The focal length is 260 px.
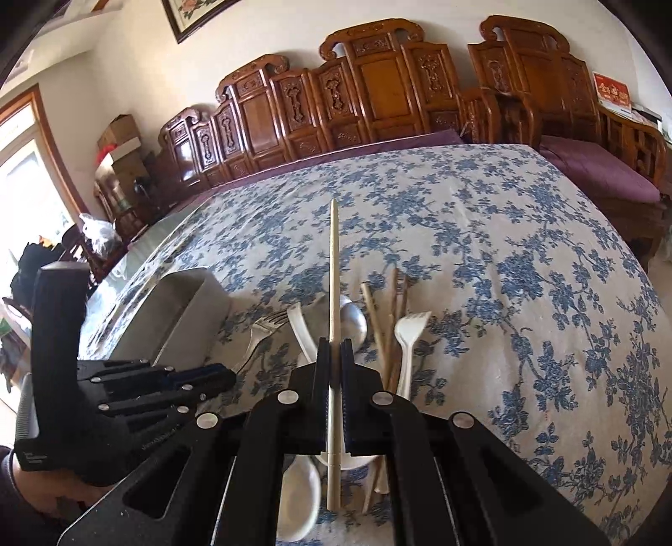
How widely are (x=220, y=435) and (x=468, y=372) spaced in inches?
6.56

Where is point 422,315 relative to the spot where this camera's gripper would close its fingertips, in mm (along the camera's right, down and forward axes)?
(69, -11, 69)

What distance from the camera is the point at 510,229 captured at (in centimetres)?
25.2

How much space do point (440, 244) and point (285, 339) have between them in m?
0.195

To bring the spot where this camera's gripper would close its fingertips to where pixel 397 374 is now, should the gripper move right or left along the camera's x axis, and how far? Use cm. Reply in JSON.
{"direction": "right", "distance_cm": 4.4}

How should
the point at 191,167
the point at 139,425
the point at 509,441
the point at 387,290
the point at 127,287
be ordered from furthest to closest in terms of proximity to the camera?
the point at 191,167, the point at 127,287, the point at 387,290, the point at 509,441, the point at 139,425

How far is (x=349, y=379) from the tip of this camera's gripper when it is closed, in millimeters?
39

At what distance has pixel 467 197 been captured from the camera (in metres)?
0.327

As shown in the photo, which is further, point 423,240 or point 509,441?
point 423,240

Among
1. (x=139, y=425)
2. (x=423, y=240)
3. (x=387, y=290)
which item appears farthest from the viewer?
(x=423, y=240)

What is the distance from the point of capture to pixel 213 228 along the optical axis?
54.0cm

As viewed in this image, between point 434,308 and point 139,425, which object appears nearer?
point 139,425

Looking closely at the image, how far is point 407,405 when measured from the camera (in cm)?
7.6

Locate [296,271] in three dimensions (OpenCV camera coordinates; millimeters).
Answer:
(-47, -14, 314)

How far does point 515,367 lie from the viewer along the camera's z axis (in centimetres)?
14.9

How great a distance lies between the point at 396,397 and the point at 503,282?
7.54 inches

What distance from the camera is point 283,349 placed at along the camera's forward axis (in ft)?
0.760

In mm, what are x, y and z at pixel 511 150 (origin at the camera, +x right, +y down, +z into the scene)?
(395, -297, 421)

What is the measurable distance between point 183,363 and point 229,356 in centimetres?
5.1

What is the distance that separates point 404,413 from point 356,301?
0.590 feet

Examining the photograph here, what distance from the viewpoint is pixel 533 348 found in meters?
0.152

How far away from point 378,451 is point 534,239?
0.944 feet

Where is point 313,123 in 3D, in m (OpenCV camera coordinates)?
(-0.108, -0.817, 1.135)

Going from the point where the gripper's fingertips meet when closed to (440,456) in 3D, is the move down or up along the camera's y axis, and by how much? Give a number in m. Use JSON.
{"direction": "down", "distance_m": 0.017}

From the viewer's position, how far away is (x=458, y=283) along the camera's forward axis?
22.5cm

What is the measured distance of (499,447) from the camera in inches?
1.98

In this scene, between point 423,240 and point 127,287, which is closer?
point 423,240
